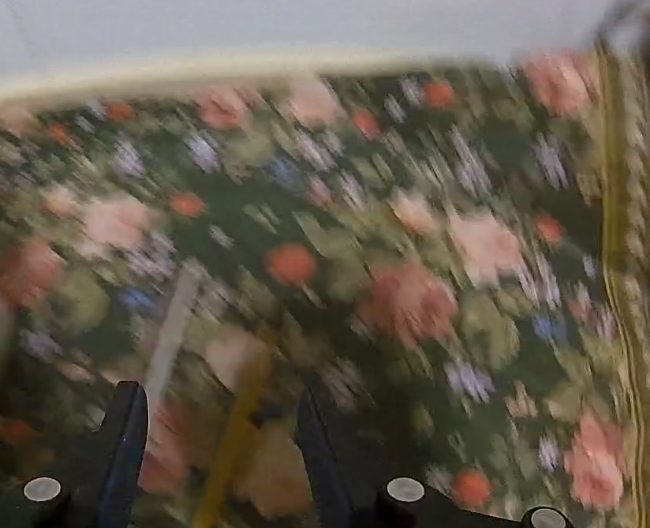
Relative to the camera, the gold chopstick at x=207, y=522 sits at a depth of 22.2 centimeters.
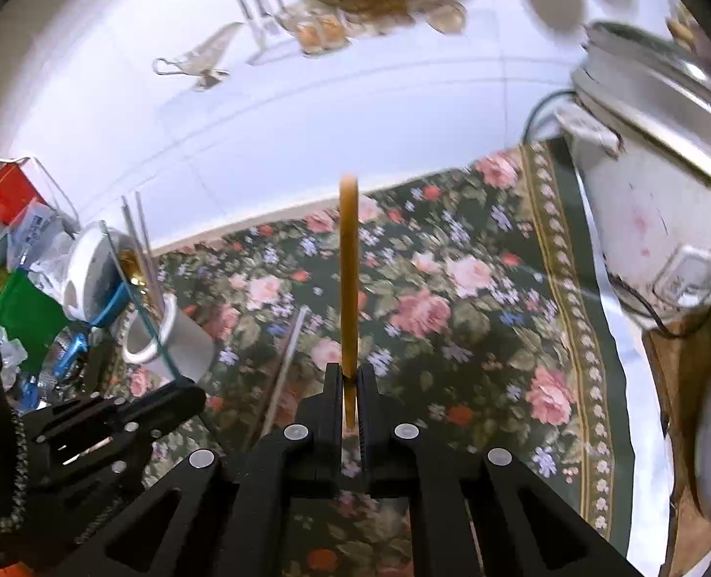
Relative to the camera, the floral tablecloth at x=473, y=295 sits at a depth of 30.8 centimeters.
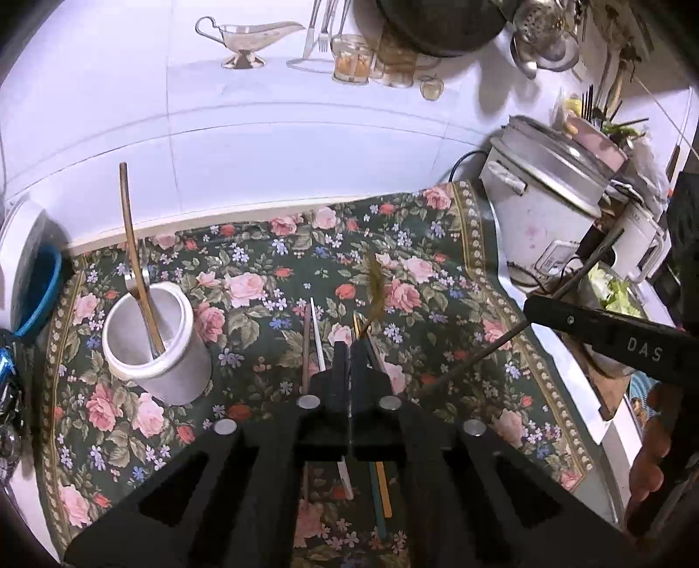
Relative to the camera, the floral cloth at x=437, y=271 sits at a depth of 42.5 centimeters.
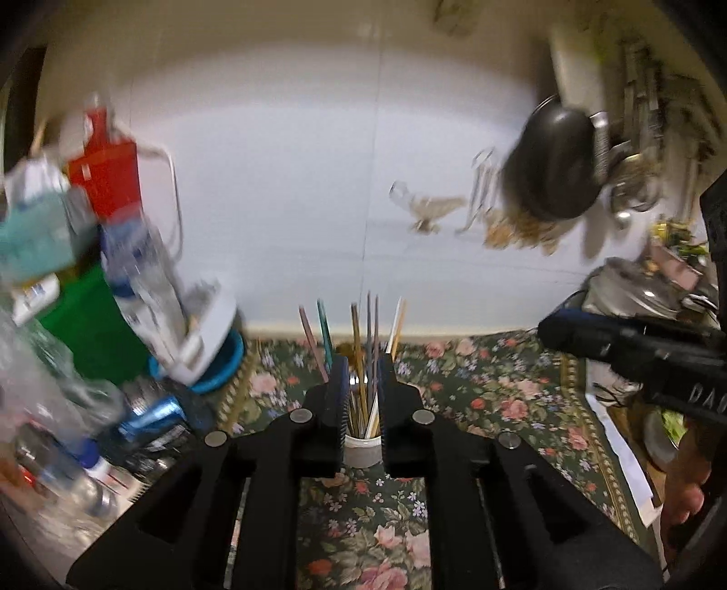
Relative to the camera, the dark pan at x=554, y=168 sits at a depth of 32.7 centimeters.
